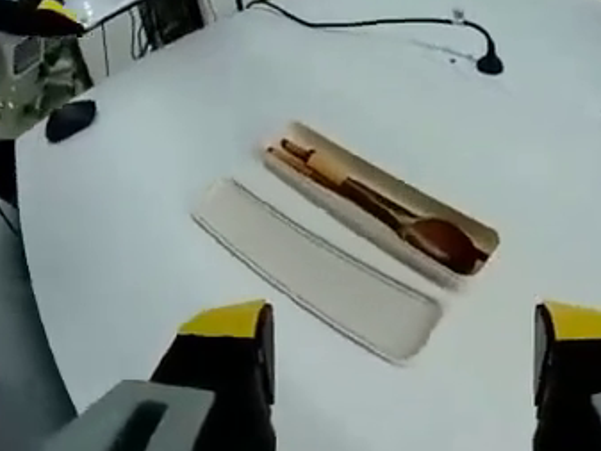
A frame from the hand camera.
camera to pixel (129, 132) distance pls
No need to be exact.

approximately 19 in

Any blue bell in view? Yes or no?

no

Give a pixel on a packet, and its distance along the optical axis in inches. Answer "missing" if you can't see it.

missing

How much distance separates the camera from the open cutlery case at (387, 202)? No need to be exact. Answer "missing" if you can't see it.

approximately 12 in

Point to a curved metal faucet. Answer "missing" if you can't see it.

missing

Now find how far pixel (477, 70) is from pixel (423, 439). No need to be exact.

approximately 17 in

